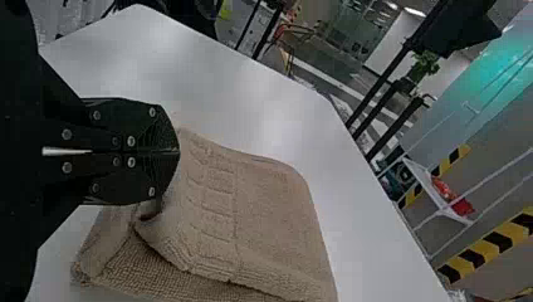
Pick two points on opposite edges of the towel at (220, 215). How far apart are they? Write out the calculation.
Actual span ≈ 20.5 cm
Endpoints: (99, 215), (316, 215)
Apparent span = 316 − 99 = 217 px
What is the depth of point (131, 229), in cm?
20.1
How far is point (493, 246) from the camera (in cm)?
169.6
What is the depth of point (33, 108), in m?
0.10
